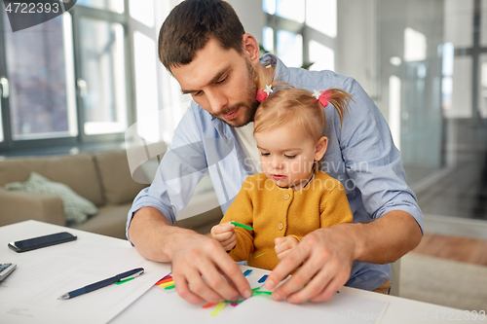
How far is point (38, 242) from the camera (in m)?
1.013
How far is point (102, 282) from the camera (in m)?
0.735
